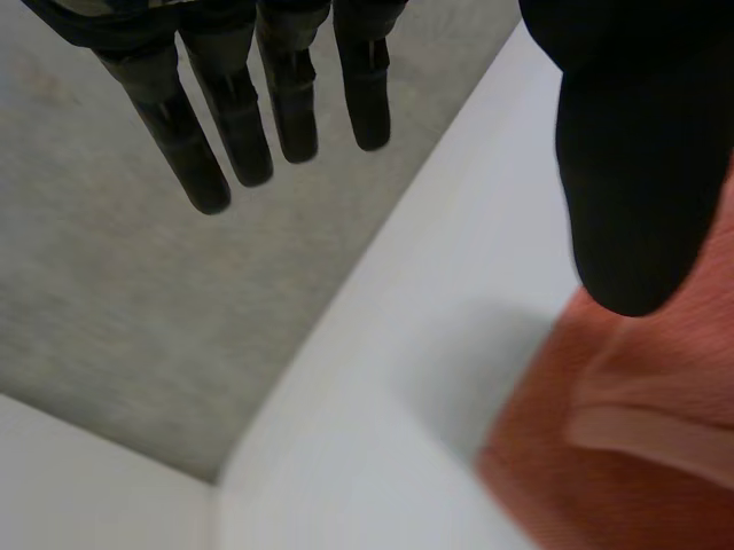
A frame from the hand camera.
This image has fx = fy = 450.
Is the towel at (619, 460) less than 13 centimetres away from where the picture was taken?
No.

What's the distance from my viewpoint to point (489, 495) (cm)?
From the viewpoint of this photo, point (489, 495) is 21.7 centimetres away.

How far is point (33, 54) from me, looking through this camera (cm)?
The distance from the camera to point (33, 54) is 47.8 centimetres.

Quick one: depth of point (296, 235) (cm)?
The distance between the lens and point (296, 235) is 59.0 centimetres.

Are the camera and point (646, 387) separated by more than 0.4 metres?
No.

